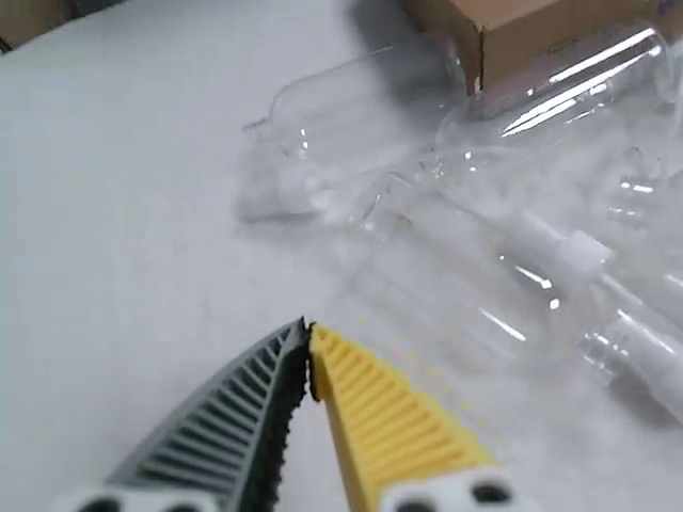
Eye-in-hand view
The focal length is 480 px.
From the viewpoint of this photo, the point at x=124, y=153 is 312 mm away.
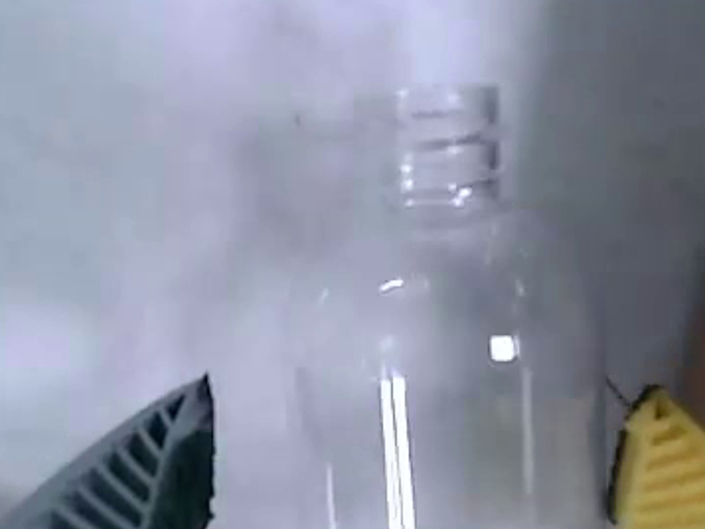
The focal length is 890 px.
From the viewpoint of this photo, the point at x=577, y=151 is 133 mm away.
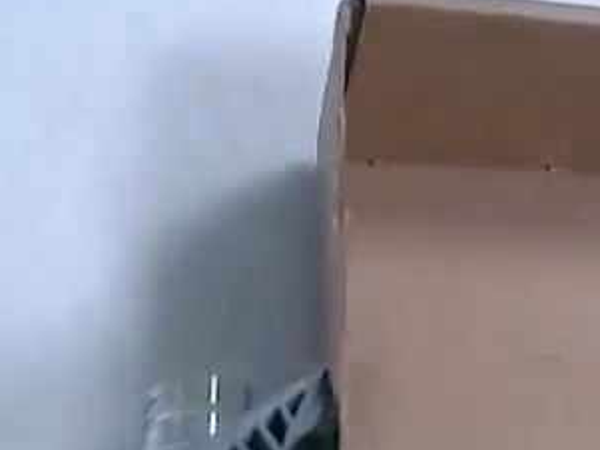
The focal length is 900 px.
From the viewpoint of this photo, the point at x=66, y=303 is 187 mm away.
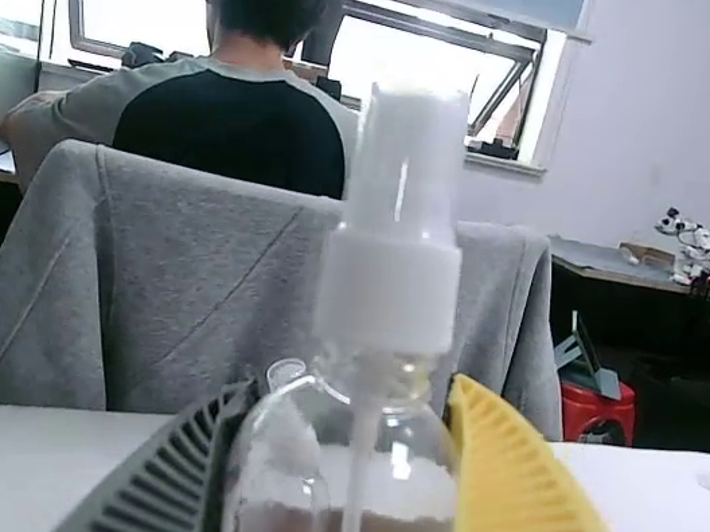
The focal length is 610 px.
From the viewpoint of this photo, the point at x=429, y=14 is 2098 mm away.
